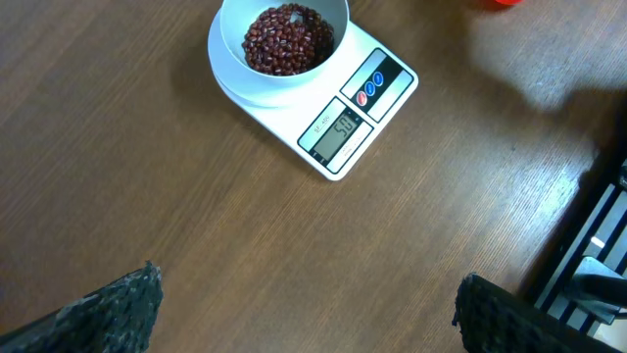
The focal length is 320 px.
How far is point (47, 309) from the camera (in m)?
0.344
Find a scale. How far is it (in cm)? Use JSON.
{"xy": [327, 116], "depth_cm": 34.3}
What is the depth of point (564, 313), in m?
0.310
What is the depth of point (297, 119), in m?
0.342
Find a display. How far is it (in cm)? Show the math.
Position in the image: (338, 133)
Endpoints: (320, 154), (351, 118)
Size in pixels = sqrt((351 - 320)^2 + (154 - 118)^2) = 48 px
Actual size: about 5.1 cm
Depth = focal length * actual size / size in pixels = 320 * 5.1 / 48 = 34.0 cm
